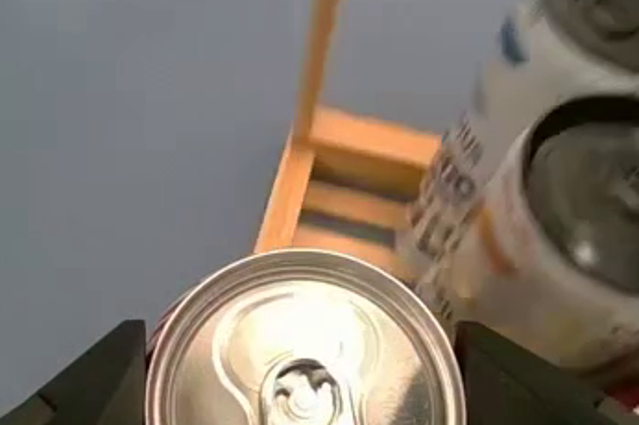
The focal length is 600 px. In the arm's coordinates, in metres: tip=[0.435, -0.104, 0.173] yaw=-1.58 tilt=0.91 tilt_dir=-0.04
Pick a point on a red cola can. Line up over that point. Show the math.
Red cola can: at (301, 412)
Spot straight below the gripper: (296, 351)
Gap right in the picture ≈ -0.001 m
Gap up in the picture ≈ -0.013 m
Picture right, in the arm's axes = (cos(yaw), sin(yaw)) = (cos(-1.58), sin(-1.58)) = (-0.009, -1.000)
Picture up, in the arm's axes = (-sin(yaw), cos(yaw)) = (1.000, -0.009)
Move = gap right * picture right + gap up * picture up = -0.001 * (-0.009, -1.000) + (-0.013) * (1.000, -0.009) = (-0.013, 0.001) m
Goal = tip + move = (0.435, -0.104) + (-0.013, 0.001) = (0.422, -0.103) m
Distance to move = sqrt((-0.013)^2 + 0.001^2) = 0.013 m
Already lined up (within 0.02 m)? 0.013 < 0.02, so yes
